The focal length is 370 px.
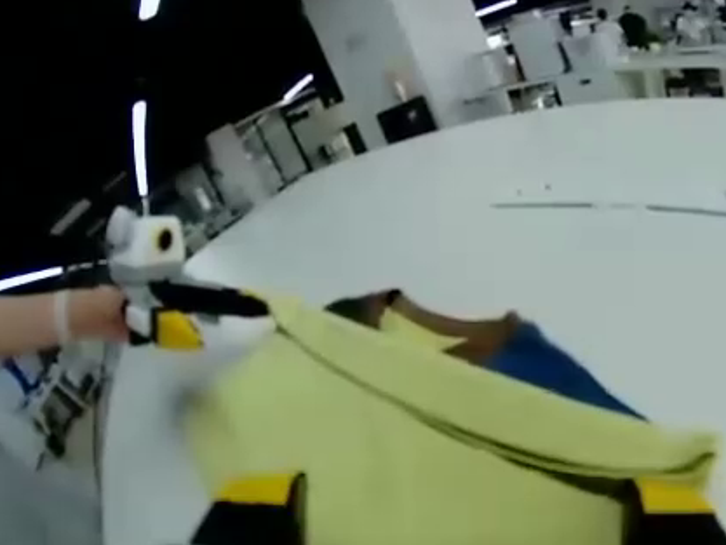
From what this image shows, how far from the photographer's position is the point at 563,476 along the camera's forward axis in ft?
0.373

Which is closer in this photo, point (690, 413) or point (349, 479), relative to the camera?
point (690, 413)

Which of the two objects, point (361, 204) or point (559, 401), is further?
point (361, 204)

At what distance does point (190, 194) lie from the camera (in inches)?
217.13

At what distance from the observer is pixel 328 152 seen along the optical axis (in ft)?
18.916

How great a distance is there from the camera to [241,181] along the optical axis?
19.386ft

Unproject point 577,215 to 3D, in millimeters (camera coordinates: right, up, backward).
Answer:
(194, 58, -295)

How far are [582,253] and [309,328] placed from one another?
23.5 cm

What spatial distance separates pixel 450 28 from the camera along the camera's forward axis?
2.483 m

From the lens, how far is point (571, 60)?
1.684m

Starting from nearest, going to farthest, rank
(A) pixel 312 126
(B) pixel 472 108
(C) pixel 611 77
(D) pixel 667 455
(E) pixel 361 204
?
(D) pixel 667 455, (E) pixel 361 204, (C) pixel 611 77, (B) pixel 472 108, (A) pixel 312 126

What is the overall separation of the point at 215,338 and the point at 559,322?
435 millimetres

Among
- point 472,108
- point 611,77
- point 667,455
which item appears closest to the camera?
point 667,455

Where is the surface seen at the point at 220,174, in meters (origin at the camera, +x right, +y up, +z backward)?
(-2.477, 1.641, -5.739)

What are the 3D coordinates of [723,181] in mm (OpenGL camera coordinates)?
(336, 104, -218)

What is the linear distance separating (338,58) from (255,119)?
3.531m

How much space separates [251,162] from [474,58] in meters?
4.658

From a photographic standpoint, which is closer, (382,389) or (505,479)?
(505,479)

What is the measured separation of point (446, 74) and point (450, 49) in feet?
0.809

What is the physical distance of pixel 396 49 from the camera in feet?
8.000

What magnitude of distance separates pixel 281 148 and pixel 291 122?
0.487 meters

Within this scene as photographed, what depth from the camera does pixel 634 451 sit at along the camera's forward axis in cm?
9.4

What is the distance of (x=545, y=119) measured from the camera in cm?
71.9
